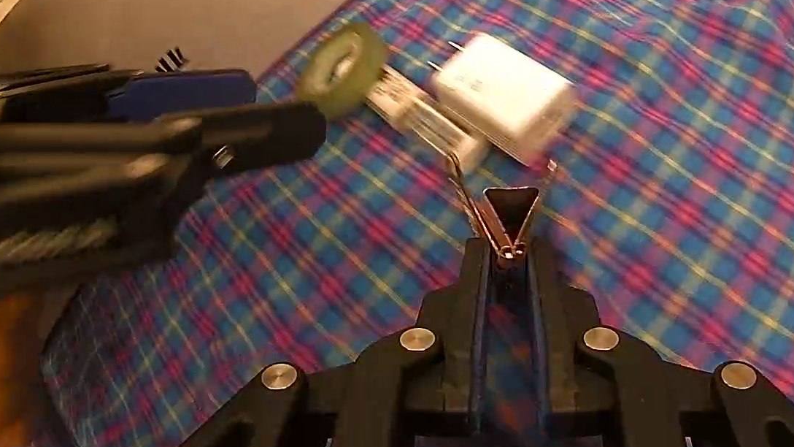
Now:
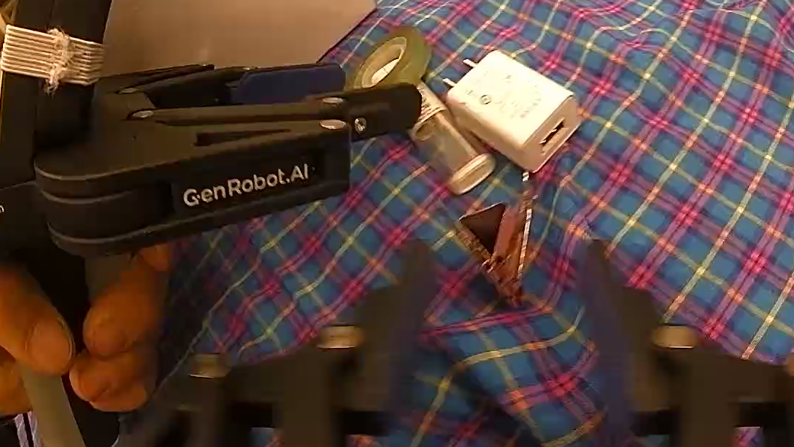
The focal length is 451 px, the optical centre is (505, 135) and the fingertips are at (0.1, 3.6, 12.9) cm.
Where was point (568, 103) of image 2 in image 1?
[562, 92]
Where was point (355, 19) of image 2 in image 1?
[338, 1]
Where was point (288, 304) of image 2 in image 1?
[261, 302]
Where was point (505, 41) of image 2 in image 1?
[494, 26]
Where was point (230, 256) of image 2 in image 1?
[197, 250]
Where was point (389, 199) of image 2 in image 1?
[368, 190]
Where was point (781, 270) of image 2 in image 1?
[779, 271]
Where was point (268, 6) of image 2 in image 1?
out of view
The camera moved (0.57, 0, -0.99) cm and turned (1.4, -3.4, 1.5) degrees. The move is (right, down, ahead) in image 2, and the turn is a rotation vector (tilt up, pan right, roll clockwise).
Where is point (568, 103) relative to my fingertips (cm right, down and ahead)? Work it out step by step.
Same point in image 1: (562, 92)
Lens distortion: small
Without the rotation = (562, 92) rotated by (-1.4, 3.4, -1.5) degrees = (588, 101)
Parallax in x = 588 - 568 = 20 px
Pixels from centre = 588 - 505 = 83 px
Depth = (focal length * move right - pixels from centre * move ahead) / parallax = (451 * 0.57 - 83 * (-0.99)) / 20 = (257.07 - (-82.17)) / 20 = 339.24 / 20 = 17.0 cm
Right of the camera = (x - centre x) * depth / focal length = (568 - 505) * 17.0 / 451 = 2.4 cm
Down from the camera = (y - centre y) * depth / focal length = (103 - 135) * 17.0 / 451 = -1.2 cm
Offset = (right, down, depth) - fingertips = (2.4, -1.2, 17.0) - (0.1, 3.6, 12.9) = (2.3, -4.8, 4.1) cm
Between the fingers? no
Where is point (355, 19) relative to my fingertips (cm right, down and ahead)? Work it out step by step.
Same point in image 1: (338, 1)
Lens distortion: too large to triangulate
Estimated depth ≈ 24.8 cm
Right of the camera ≈ -8.8 cm
Down from the camera ≈ -6.8 cm
Offset = (right, down, depth) - fingertips = (-8.8, -6.8, 24.8) - (0.1, 3.6, 12.9) = (-8.9, -10.4, 11.9) cm
Between the fingers? no
